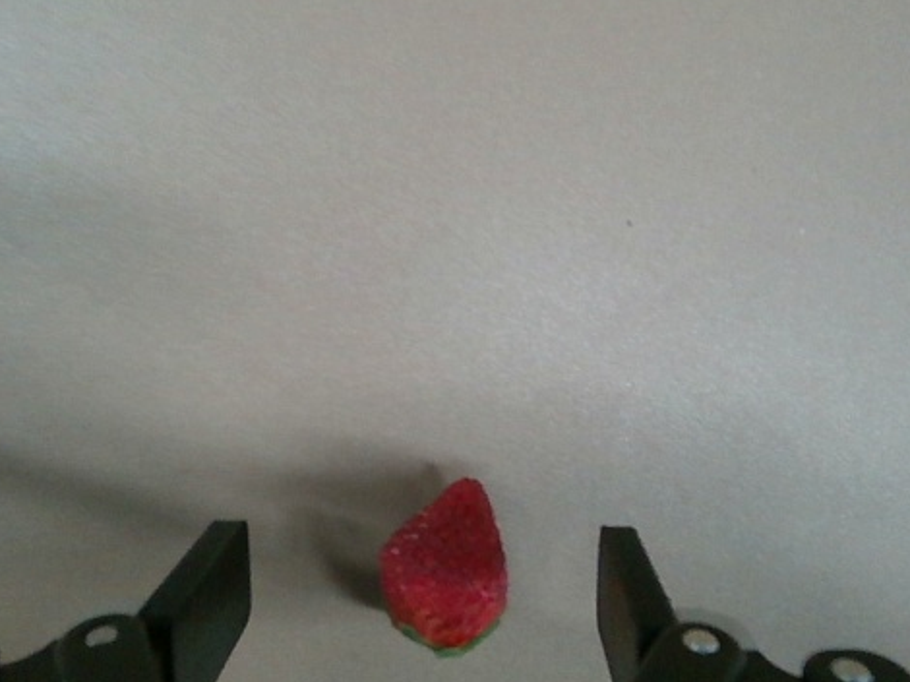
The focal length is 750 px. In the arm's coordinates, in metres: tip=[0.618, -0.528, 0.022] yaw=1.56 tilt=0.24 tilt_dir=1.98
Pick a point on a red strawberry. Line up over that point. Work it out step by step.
Red strawberry: at (446, 570)
Going straight down, the gripper lands at: (423, 581)
Offset right in the picture ≈ 0.005 m
Offset up in the picture ≈ 0.004 m
Picture right, in the arm's axes = (cos(yaw), sin(yaw)) = (cos(1.56), sin(1.56)) = (0.011, 1.000)
Picture up, in the arm's axes = (-sin(yaw), cos(yaw)) = (-1.000, 0.011)
Move = offset right * picture right + offset up * picture up = 0.005 * (0.011, 1.000) + 0.004 * (-1.000, 0.011) = (-0.004, 0.005) m
Target = tip + move = (0.618, -0.528) + (-0.004, 0.005) = (0.614, -0.523) m
Distance to move = sqrt((-0.004)^2 + 0.005^2) = 0.006 m
Lined up to begin with (within 0.02 m)? 0.006 < 0.02, so yes
